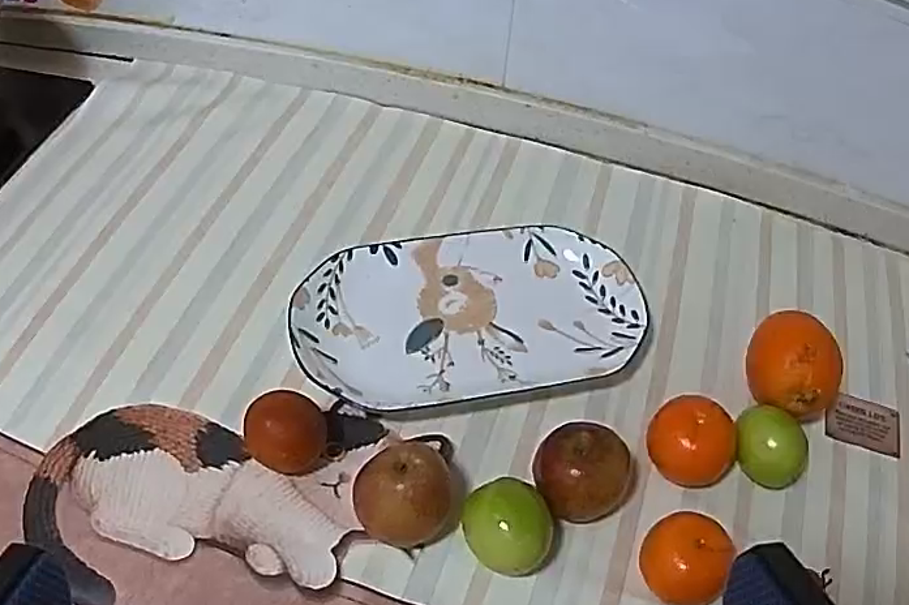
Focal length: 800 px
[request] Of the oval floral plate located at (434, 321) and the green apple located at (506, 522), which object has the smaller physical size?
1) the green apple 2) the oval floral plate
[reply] 1
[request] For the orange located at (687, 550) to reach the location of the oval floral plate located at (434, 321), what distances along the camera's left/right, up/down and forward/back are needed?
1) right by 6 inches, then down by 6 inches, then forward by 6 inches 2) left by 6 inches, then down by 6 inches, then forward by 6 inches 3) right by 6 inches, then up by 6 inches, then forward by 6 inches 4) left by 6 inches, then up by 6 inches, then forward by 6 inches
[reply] 4
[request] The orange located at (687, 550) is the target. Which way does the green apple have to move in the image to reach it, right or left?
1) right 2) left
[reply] 1
